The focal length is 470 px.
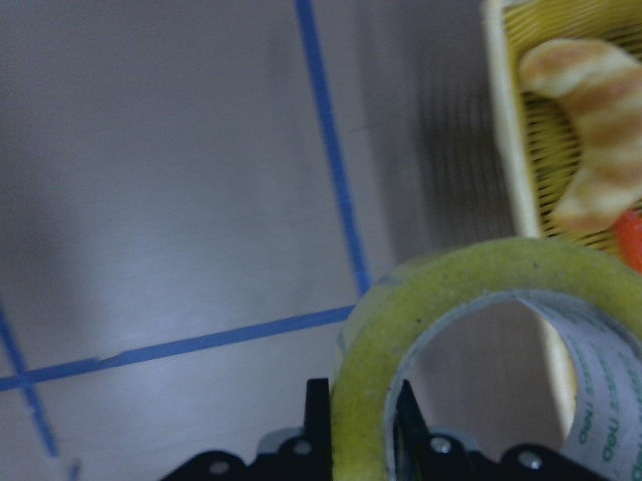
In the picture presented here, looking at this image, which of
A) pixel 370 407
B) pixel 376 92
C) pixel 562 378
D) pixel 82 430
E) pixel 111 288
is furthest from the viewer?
pixel 82 430

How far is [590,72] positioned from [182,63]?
227 millimetres

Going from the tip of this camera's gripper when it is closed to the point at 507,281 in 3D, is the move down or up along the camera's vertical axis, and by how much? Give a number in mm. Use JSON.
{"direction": "up", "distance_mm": 47}

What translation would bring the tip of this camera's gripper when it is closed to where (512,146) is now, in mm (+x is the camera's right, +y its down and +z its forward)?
(81, -105, 69)

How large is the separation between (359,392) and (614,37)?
271 mm

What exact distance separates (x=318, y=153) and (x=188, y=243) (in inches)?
3.98

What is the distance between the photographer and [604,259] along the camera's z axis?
0.420 feet

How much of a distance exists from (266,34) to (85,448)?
308mm

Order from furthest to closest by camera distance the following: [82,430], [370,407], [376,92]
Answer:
[82,430]
[376,92]
[370,407]

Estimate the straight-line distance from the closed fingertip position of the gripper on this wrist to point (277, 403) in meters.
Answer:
0.18

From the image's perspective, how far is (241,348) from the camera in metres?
0.32

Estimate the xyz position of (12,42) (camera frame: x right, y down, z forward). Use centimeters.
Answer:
(-18.0, -11.6, 26.8)

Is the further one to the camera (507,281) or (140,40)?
(140,40)

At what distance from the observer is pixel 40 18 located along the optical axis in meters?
0.27

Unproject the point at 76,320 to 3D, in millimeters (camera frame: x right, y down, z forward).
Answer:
(-163, 52, 309)

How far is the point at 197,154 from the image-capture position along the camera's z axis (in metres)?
0.29

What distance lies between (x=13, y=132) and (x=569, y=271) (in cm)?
30.5

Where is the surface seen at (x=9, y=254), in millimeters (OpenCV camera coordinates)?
(-200, 8, 297)

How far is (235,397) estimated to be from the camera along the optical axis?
326 millimetres

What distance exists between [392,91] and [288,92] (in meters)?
0.06

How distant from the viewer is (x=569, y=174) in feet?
0.96

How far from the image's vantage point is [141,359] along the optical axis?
31.7cm

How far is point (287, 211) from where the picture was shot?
297mm

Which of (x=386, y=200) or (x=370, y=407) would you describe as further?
(x=386, y=200)

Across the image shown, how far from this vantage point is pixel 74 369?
0.32 meters

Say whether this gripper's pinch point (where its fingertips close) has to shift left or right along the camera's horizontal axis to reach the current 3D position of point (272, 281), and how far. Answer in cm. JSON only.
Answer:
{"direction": "left", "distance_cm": 4.5}

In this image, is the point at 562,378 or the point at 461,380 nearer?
the point at 562,378
